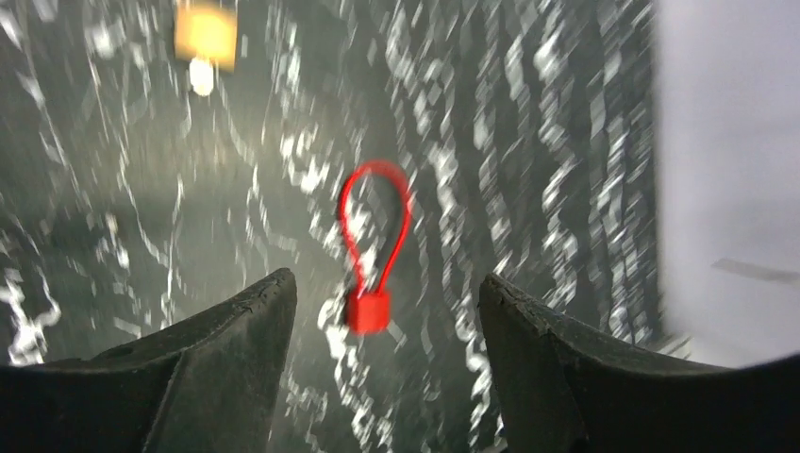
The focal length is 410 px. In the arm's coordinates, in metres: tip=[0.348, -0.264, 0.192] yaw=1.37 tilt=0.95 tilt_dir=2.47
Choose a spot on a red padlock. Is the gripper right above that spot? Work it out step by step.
Red padlock: at (368, 307)
Where the gripper would land: (259, 239)
Offset right in the picture ≈ 0.081 m
Offset up in the picture ≈ -0.057 m
Picture right, in the arm's axes = (cos(yaw), sin(yaw)) = (cos(1.37), sin(1.37)) = (0.199, 0.980)
Picture up, in the arm's axes = (-sin(yaw), cos(yaw)) = (-0.980, 0.199)
Move = offset right × picture right + offset up × picture up = 0.081 × (0.199, 0.980) + (-0.057) × (-0.980, 0.199) = (0.072, 0.068) m
Goal = tip + move = (0.348, -0.264) + (0.072, 0.068) = (0.420, -0.196) m
Distance to move = √(0.072² + 0.068²) = 0.099 m
Lined up (within 0.02 m)? 0.099 ≥ 0.02, so no
